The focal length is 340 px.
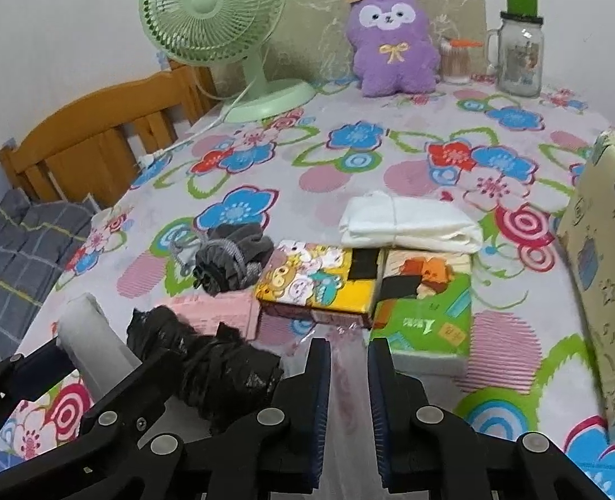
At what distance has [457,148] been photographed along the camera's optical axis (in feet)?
1.098

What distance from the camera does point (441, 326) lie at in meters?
0.162

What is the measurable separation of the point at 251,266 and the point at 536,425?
205mm

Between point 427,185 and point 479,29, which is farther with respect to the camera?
point 479,29

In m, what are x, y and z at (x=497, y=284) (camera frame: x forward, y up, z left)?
(0.200, -0.022, -0.124)

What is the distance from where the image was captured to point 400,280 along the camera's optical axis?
0.190 meters

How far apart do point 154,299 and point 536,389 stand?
27.9 centimetres

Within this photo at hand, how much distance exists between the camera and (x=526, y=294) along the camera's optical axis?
7.38 inches

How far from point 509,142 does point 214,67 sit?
602mm

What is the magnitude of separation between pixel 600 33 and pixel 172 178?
818 millimetres

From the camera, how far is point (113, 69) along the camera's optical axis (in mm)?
657

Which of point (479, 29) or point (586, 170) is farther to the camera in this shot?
point (479, 29)

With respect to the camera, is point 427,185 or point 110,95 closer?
point 427,185

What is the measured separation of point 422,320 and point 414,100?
1.326 feet

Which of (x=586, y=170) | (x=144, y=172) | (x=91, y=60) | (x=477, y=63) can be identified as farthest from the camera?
(x=91, y=60)

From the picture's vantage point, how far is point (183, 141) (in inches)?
20.61

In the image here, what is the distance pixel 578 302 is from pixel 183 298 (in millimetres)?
279

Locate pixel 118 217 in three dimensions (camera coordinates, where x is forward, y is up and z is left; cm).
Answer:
(38.4, 4.2, 23.8)

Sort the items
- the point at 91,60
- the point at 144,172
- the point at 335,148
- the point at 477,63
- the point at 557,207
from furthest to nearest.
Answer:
1. the point at 91,60
2. the point at 477,63
3. the point at 144,172
4. the point at 335,148
5. the point at 557,207

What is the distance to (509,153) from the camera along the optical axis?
310 mm

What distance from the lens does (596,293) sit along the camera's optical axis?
14.2 cm

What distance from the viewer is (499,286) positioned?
0.198 meters

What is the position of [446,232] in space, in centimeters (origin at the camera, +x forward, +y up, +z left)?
(19.5, 1.1, -8.3)
